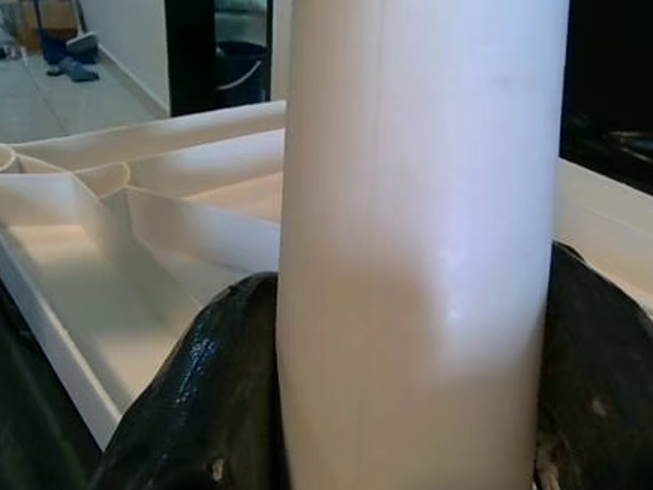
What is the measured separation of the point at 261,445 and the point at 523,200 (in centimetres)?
4.0

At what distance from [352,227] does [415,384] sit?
1.8 cm

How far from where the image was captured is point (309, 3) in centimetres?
7.0

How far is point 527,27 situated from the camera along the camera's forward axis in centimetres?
6.6

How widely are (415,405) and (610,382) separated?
0.020m

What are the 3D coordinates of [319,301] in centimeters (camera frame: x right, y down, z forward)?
(-0.1, 0.7, 7.0)

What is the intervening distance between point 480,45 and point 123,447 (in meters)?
0.056

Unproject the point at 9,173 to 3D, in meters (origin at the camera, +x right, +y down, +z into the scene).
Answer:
(-0.192, -0.044, 0.369)

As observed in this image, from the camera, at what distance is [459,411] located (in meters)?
0.066

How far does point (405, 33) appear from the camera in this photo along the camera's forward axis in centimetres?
6.4

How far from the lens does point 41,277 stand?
0.987ft

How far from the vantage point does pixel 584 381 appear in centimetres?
6.4

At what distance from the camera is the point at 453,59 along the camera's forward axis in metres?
0.064

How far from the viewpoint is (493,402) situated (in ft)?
0.222

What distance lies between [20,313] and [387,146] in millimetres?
268

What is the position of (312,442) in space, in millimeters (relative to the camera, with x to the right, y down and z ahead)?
(-2, 23, 70)

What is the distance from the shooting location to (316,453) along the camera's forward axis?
0.070m

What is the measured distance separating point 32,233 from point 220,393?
309mm
